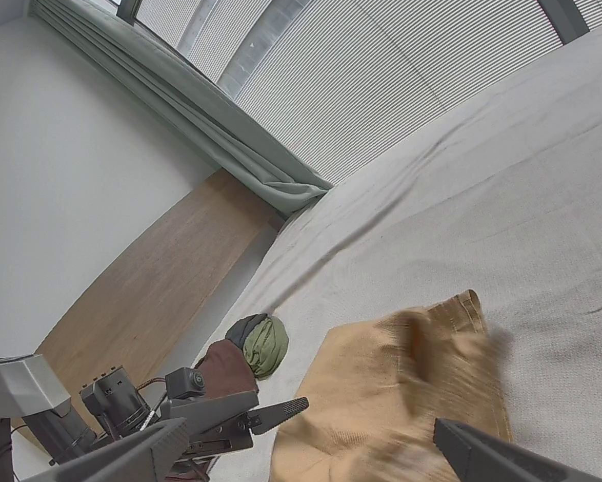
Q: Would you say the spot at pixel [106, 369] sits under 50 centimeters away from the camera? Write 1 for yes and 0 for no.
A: 0
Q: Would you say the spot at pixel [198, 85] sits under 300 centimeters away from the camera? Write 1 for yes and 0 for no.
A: 1
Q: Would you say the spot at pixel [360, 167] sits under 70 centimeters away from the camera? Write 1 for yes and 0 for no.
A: 0
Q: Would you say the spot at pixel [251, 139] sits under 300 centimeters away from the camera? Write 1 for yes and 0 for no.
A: 1
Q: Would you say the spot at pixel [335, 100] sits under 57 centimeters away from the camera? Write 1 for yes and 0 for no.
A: 0
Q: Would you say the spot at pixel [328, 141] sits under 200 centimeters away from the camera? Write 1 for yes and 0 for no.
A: 1
